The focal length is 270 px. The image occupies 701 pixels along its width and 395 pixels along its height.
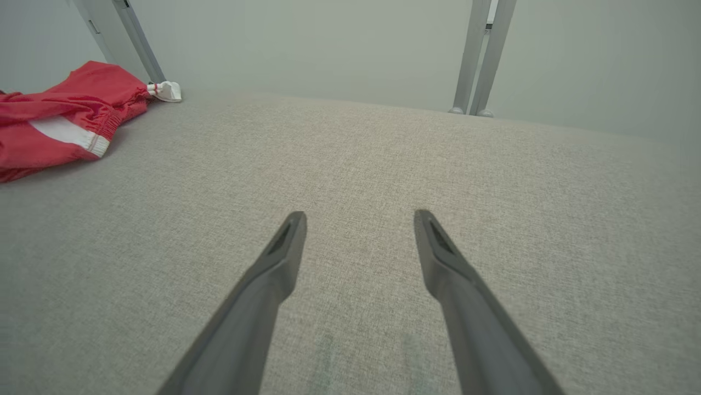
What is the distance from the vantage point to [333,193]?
0.252m

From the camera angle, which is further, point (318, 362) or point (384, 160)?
point (384, 160)

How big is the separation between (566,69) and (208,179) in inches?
27.65

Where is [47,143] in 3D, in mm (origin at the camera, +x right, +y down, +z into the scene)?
(-355, -64, 298)

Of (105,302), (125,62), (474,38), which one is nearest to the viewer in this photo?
(105,302)

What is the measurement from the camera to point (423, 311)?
0.172 m

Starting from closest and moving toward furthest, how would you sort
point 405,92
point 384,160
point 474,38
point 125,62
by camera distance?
point 384,160 < point 474,38 < point 405,92 < point 125,62

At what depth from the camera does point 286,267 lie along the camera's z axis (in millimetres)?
83

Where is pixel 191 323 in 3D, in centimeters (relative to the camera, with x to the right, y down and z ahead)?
(-10.6, 8.5, 17.8)

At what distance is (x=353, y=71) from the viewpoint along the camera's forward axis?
699mm

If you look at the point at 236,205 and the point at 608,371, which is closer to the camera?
the point at 608,371

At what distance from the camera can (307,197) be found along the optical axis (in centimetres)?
25.1

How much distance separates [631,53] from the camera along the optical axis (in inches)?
19.25

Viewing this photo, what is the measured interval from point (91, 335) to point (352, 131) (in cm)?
30.2

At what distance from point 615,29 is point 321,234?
2.212 ft

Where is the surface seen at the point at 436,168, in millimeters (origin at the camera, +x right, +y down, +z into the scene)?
(87, -29, 272)

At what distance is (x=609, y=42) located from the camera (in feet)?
1.614

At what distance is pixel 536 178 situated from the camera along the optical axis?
0.259 m

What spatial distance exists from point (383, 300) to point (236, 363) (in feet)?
0.441

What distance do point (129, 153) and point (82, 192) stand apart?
72 mm

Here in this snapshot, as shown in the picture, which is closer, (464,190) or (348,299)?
(348,299)

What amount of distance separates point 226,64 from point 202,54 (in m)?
0.088

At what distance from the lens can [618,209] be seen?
226mm
